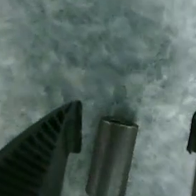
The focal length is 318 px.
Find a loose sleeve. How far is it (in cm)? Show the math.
Position in the image: (112, 160)
Opposite edges: (91, 156), (130, 164)
Apparent size = sqrt((130 - 91)^2 + (164 - 156)^2) = 40 px
Actual size: about 1.8 cm
Depth = focal length * actual size / apparent size = 318 * 1.8 / 40 = 14.3 cm
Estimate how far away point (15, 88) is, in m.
0.16
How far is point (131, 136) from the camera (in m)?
0.14
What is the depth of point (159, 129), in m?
0.15
